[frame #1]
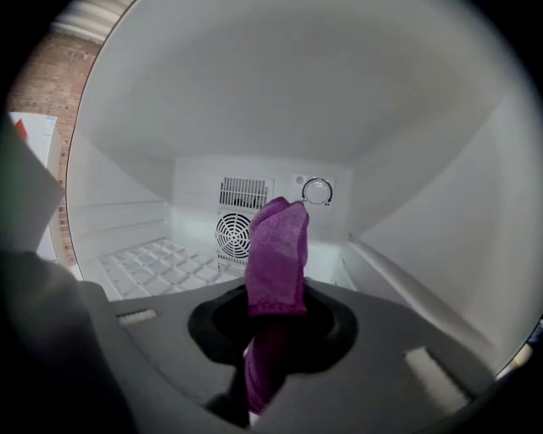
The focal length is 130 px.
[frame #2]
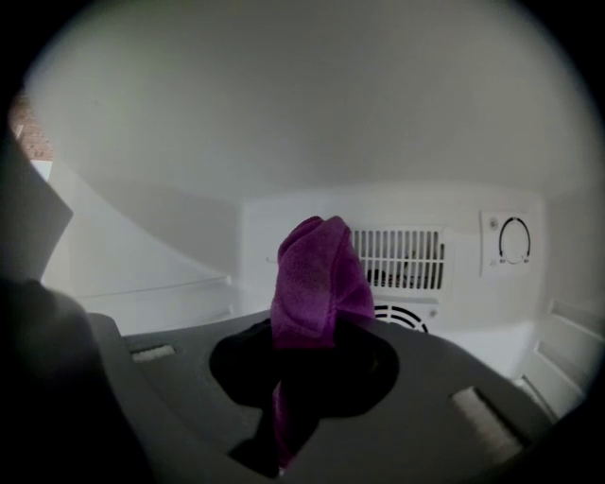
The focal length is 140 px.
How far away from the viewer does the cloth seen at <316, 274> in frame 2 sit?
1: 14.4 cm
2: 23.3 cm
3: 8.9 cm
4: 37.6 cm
3

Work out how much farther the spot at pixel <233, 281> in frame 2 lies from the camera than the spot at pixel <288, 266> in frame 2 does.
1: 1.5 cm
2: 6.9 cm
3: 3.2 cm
2

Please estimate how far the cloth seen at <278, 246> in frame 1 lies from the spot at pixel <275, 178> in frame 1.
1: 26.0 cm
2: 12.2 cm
2

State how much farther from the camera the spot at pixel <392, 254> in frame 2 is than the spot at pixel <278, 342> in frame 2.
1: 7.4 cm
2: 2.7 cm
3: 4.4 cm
2

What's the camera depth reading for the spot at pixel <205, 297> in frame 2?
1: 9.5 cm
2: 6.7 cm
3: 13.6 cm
3

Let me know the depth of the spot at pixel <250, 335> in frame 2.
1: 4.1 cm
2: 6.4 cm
2

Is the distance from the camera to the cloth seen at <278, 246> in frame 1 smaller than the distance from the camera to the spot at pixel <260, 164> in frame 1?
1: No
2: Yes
2

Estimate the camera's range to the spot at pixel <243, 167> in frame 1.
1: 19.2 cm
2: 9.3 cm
1

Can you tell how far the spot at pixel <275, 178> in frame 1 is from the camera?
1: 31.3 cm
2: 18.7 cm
2

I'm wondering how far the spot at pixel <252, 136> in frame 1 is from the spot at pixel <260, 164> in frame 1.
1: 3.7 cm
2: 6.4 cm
2

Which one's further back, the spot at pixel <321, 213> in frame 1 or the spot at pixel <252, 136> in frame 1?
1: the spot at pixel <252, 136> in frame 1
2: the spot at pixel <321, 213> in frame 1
2

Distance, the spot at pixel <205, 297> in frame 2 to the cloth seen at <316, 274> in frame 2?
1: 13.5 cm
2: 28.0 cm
1

